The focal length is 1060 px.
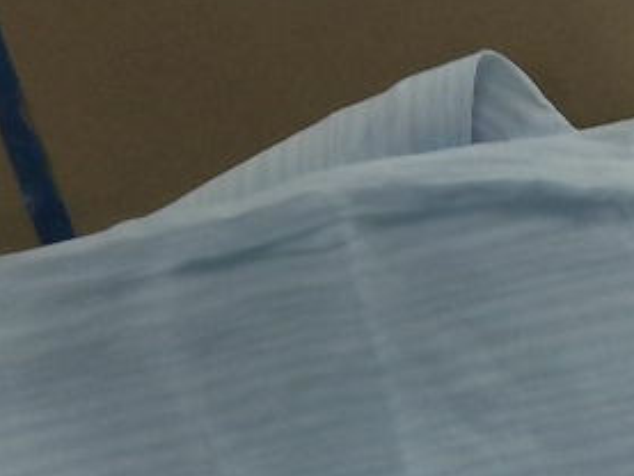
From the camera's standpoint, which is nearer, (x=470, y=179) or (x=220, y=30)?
(x=470, y=179)

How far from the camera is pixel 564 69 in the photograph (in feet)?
0.84

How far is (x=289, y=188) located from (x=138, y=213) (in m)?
0.04

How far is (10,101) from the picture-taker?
292 millimetres

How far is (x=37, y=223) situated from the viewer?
0.948ft

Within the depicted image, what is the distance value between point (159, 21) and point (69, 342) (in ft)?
0.28

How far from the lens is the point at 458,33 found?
262mm

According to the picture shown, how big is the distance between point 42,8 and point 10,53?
1.5 centimetres

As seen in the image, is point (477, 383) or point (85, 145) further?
point (85, 145)

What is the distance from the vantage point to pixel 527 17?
0.847 ft

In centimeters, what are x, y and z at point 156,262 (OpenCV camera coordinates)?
(-4.1, 0.6, 27.8)

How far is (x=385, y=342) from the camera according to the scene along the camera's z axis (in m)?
0.26

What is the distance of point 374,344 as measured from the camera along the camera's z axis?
26.4cm

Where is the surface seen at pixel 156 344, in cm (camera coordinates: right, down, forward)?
(-4.0, 2.7, 27.8)

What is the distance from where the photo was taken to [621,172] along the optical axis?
248 millimetres

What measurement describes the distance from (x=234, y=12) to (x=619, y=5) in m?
0.10

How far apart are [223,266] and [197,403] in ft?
0.12

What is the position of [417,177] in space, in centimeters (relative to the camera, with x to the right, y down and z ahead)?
(2.5, -1.5, 25.9)

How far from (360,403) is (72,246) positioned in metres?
0.09

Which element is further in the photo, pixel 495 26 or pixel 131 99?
pixel 131 99

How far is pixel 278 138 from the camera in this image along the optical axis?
273mm
